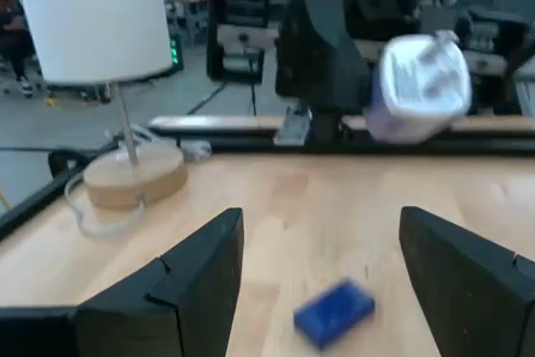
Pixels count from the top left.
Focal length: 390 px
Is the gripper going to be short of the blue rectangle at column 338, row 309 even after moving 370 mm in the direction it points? no
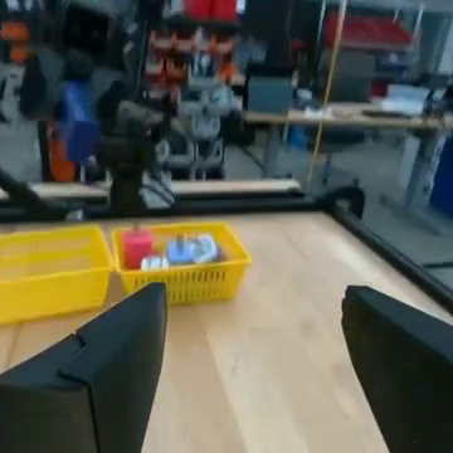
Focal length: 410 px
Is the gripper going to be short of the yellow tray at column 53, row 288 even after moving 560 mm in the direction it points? no
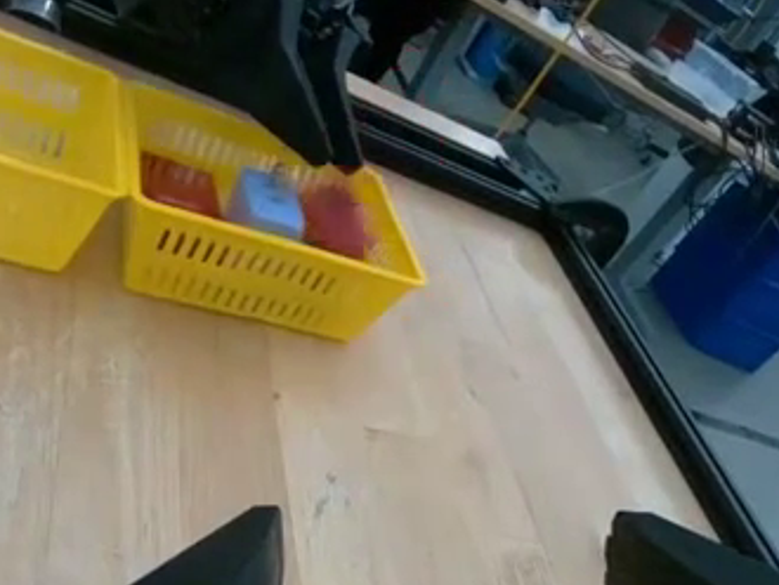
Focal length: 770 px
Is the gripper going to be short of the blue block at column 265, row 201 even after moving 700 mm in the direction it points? no
